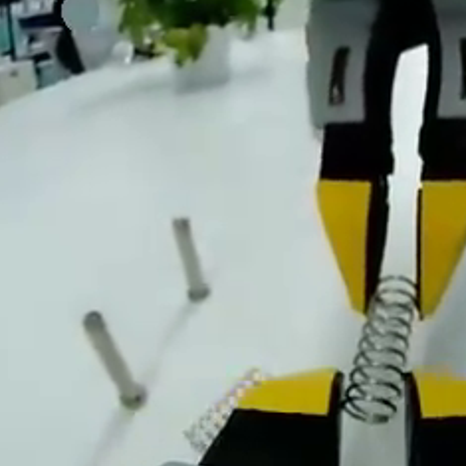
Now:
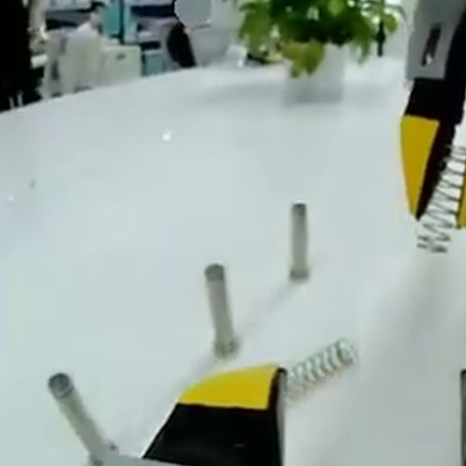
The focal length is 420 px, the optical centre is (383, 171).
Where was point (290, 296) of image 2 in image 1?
[188, 322]
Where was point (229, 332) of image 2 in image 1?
[128, 382]
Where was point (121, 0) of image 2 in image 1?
[9, 15]
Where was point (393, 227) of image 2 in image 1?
[294, 223]
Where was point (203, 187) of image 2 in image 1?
[90, 206]
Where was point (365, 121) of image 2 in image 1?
[256, 105]
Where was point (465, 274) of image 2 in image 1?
hidden
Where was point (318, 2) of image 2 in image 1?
out of view
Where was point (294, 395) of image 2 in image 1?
hidden
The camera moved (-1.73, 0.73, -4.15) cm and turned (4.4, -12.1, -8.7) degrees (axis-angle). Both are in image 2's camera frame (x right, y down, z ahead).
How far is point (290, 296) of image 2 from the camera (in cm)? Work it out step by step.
Same point in image 1: (188, 322)
Lens distortion: too large to triangulate
Depth ≈ 28.0 cm
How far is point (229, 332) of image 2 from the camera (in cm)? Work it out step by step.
Same point in image 1: (128, 382)
Lens distortion: too large to triangulate
Depth ≈ 21.7 cm
